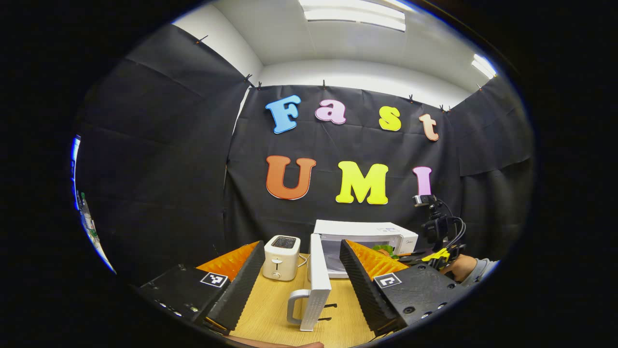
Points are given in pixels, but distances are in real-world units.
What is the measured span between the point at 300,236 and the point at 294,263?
1.297 feet

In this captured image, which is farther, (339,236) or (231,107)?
(231,107)

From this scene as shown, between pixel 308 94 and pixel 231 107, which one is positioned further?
pixel 308 94

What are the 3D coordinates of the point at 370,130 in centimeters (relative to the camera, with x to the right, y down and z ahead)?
(42.8, -35.8, 95.8)

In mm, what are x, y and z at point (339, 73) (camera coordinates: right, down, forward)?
(411, -1503, 1544)

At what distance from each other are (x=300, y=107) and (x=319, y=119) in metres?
0.179

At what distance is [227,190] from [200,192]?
0.197 metres

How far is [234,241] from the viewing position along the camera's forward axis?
85.5cm

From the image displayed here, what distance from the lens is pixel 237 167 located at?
0.904 meters

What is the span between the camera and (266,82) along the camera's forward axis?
1.636 m

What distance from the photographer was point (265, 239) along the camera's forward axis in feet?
2.828

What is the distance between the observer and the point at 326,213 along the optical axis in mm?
870

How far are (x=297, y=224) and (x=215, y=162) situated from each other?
636 millimetres

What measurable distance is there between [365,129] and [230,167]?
943 mm

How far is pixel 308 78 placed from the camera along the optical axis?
5.240 ft

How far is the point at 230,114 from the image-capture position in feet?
2.809

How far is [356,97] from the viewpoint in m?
1.002

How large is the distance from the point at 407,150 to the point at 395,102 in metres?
0.477

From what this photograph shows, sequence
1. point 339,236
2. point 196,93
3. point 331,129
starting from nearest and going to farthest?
point 339,236
point 196,93
point 331,129

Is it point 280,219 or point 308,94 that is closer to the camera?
point 280,219

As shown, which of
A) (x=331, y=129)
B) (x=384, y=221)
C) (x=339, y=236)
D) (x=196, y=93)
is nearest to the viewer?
(x=339, y=236)

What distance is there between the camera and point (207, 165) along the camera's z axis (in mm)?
738

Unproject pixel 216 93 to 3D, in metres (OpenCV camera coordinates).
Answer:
(-0.570, -0.586, 0.703)
